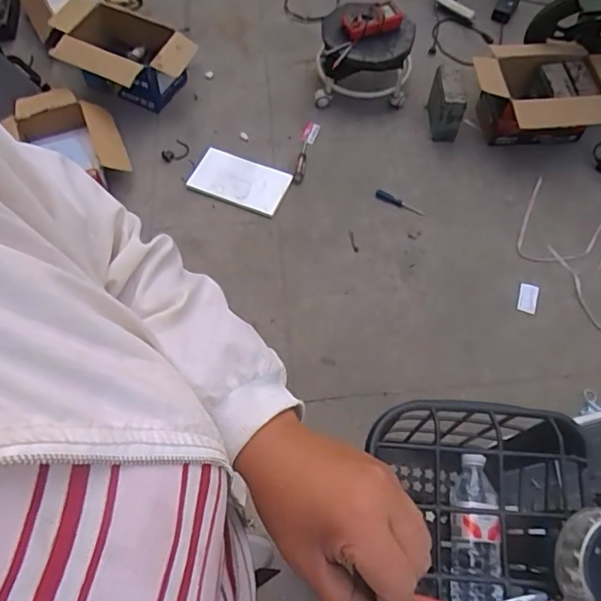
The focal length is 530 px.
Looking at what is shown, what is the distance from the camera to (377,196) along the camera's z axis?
1734 millimetres

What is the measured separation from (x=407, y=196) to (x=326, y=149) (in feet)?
1.102

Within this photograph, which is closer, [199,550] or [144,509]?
[144,509]

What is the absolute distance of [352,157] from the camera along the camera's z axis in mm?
1826

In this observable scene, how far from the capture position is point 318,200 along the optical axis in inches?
67.48

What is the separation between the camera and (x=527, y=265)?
1627 millimetres

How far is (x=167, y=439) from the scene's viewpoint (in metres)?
0.247

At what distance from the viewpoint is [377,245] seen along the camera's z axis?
1643mm

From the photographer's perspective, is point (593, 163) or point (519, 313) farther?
point (593, 163)

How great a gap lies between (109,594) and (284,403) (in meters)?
0.160

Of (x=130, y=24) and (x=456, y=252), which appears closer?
(x=456, y=252)

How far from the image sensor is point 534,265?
162.9 centimetres

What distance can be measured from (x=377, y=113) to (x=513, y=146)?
0.503 metres

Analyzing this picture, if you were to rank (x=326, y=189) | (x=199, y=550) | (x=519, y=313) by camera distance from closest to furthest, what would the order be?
(x=199, y=550)
(x=519, y=313)
(x=326, y=189)

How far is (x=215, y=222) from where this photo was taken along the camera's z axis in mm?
1716

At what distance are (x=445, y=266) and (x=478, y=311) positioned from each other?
16.7 centimetres

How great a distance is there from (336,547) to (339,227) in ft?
4.709

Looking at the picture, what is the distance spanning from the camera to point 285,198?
1711 millimetres

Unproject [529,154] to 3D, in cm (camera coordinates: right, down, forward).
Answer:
(82.2, -52.5, 190.8)

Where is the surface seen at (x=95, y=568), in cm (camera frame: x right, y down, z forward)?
(-7.8, 10.2, 20.3)

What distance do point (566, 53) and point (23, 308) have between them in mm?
2167

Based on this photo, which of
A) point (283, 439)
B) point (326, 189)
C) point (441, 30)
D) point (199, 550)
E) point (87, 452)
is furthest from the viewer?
point (441, 30)

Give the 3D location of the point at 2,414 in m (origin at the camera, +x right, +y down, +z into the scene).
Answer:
(-0.106, 0.040, 0.188)
